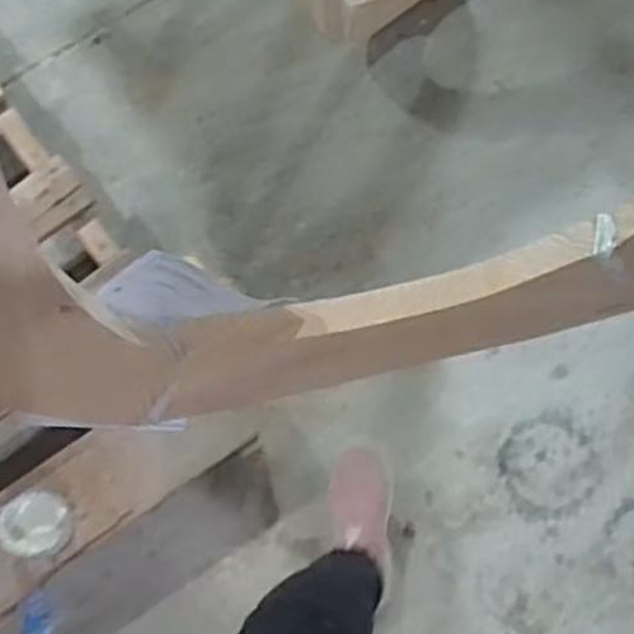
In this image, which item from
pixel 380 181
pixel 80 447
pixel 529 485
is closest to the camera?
pixel 80 447

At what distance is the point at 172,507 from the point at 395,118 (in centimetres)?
75.4

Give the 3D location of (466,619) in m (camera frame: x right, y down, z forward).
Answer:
(0.222, 0.448, 1.160)

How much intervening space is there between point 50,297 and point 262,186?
965 mm

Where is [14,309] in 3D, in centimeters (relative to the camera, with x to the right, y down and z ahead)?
(-14.6, -0.4, 37.7)

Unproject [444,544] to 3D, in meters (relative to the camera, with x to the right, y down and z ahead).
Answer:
(0.190, 0.340, 1.174)

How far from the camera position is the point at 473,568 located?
1.174m

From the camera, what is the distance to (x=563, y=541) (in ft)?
3.853

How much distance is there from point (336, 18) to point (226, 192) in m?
0.327

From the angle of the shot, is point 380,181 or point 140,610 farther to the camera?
point 380,181

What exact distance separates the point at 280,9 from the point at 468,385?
0.771 m

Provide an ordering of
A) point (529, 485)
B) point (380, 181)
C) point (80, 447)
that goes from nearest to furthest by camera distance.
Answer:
1. point (80, 447)
2. point (529, 485)
3. point (380, 181)

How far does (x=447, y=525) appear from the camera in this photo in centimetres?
117.9

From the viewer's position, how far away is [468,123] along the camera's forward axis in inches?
55.08

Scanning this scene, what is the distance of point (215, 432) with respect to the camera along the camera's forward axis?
3.725ft

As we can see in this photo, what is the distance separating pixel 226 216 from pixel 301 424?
0.376m

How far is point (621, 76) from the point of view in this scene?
141.3cm

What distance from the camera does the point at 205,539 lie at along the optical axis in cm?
116.5

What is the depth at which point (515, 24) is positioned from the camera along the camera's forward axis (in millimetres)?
1468

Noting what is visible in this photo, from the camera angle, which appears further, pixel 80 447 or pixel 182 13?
pixel 182 13

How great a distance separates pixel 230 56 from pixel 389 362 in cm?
105.8

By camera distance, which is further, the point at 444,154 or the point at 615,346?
the point at 444,154

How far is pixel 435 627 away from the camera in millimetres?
1150
